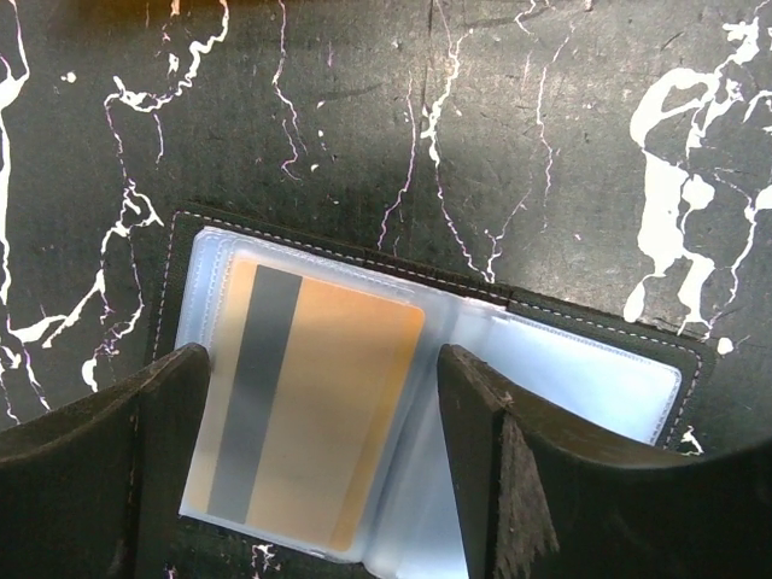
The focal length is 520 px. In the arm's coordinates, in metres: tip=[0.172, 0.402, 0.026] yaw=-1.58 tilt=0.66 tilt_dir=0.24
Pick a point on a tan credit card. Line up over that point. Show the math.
Tan credit card: pixel (315, 340)
Going straight down, the gripper lands at: (324, 348)
Error right in the image ≈ -0.003 m
Error up in the image ≈ 0.002 m
Image right, in the arm's axes = (cos(yaw), sin(yaw)) = (cos(-1.58), sin(-1.58)) = (-0.009, -1.000)
Image up, in the arm's axes = (-sin(yaw), cos(yaw)) = (1.000, -0.009)
Move = error right * image right + error up * image up = -0.003 * (-0.009, -1.000) + 0.002 * (1.000, -0.009) = (0.002, 0.003) m
New position = tip + move = (0.172, 0.402) + (0.002, 0.003) = (0.174, 0.405) m
Distance to move = sqrt(0.002^2 + 0.003^2) = 0.004 m
Lined up before moving (within 0.02 m)? 0.004 < 0.02, so yes
